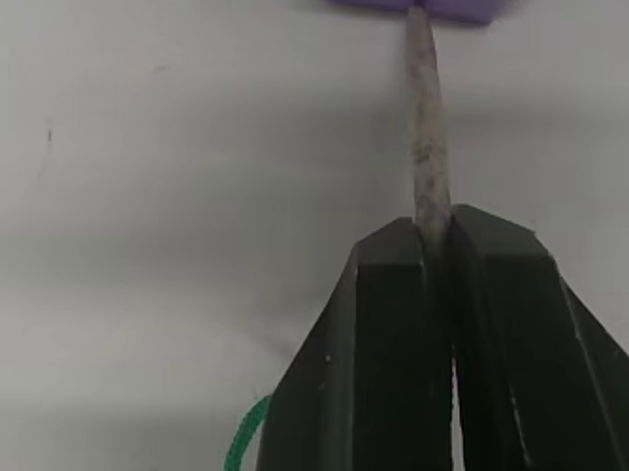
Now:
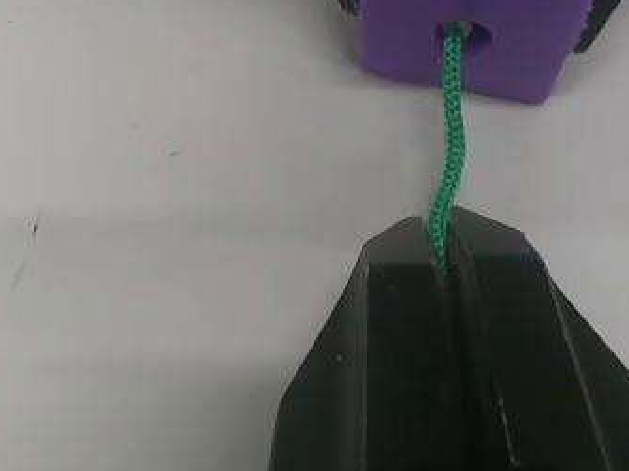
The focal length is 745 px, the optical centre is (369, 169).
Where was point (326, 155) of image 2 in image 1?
[293, 80]
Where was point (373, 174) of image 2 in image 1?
[335, 99]
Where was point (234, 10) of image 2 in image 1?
out of view
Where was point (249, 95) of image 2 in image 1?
[222, 18]
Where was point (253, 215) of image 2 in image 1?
[230, 138]
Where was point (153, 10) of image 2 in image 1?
out of view
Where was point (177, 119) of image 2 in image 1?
[159, 44]
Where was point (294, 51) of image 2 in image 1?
out of view
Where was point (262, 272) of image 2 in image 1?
[240, 190]
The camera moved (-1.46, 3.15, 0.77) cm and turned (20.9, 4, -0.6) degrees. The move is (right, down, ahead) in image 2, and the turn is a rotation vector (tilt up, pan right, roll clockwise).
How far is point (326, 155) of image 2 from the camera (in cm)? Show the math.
In image 1: (293, 80)
Lens distortion: small
With the camera's turn undone = (293, 80) rotated by (-20.9, -4, 0.6) degrees = (236, 355)
Disparity in y = 355 - 155 = 200 px
Pixels from centre = 355 - 169 = 186 px
Depth = (focal length * move down - pixels from centre * move ahead) / disparity = (745 * 3.15 - 186 * 0.77) / 200 = (2346.75 - 143.22) / 200 = 2203.53 / 200 = 11.0 cm
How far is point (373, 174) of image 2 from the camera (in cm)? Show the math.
In image 1: (335, 99)
Lens distortion: small
With the camera's turn undone = (335, 99) rotated by (-20.9, -4, 0.6) degrees = (279, 376)
Disparity in y = 376 - 174 = 202 px
Pixels from centre = 376 - 169 = 207 px
Depth = (focal length * move down - pixels from centre * move ahead) / disparity = (745 * 3.15 - 207 * 0.77) / 202 = (2346.75 - 159.39) / 202 = 2187.36 / 202 = 10.8 cm
